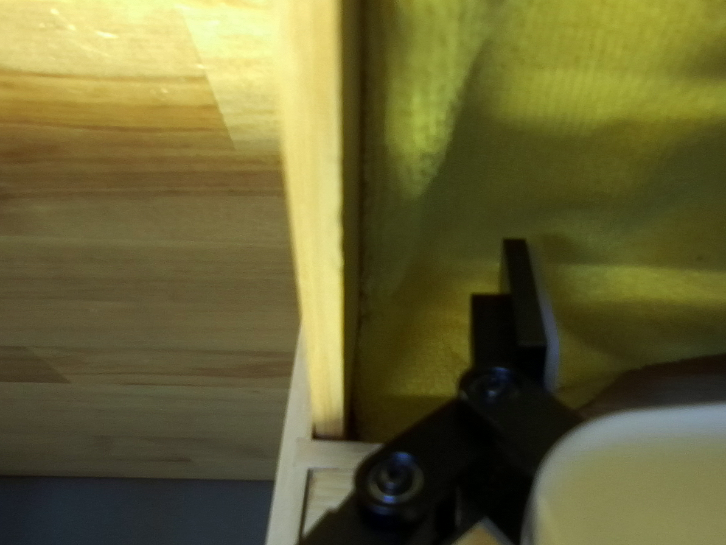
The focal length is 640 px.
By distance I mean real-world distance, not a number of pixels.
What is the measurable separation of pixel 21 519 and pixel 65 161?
1.481 ft

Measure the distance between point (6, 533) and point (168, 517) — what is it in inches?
4.91

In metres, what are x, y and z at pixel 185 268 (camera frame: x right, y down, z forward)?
(-0.064, -0.002, 0.247)

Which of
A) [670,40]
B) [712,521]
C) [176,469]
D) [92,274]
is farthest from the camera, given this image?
[176,469]

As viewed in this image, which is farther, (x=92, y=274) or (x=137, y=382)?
(x=137, y=382)

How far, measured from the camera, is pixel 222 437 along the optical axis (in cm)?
42.8

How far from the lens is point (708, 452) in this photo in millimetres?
67

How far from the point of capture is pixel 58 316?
290 millimetres

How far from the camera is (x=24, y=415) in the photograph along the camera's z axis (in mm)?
412

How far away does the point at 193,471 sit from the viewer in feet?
1.667

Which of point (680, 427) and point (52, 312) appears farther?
point (52, 312)

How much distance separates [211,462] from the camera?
1.587 feet

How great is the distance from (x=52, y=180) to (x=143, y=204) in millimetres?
26

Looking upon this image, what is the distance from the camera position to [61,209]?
0.222 metres

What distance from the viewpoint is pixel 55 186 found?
0.211m

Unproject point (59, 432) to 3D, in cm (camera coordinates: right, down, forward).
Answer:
(-19.1, 10.2, 43.9)

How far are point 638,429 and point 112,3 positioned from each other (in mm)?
141

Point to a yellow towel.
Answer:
(681, 117)
